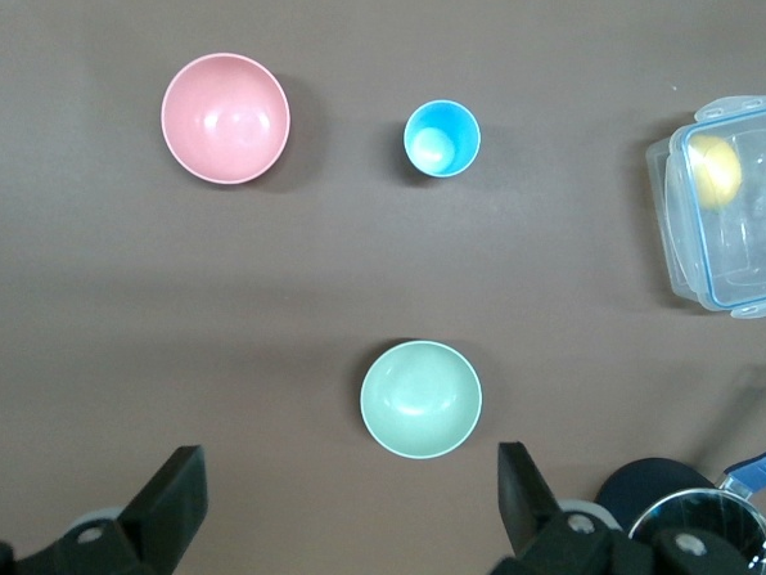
- Operator question: is the mint-green bowl near x=422, y=395 on the right of the gripper? (yes/no)
- Yes.
- What's the forward offset of the mint-green bowl near x=422, y=395 from the fingertips along the tool axis in centimetres? Roughly is fine. Use a full sentence.
- In the pointing direction, the distance still to close between the jaws and the mint-green bowl near x=422, y=395 is 42 cm.
- Would you need to slide right to line up with the blue bowl near x=441, y=136? (yes/no)
- Yes.
- If we only count the gripper's forward direction, how far is the blue bowl near x=441, y=136 from the fingertips in centimetres? Roughly is fine. Use a full sentence.
- The along-axis distance from the fingertips to the blue bowl near x=441, y=136 works out to 41 cm.
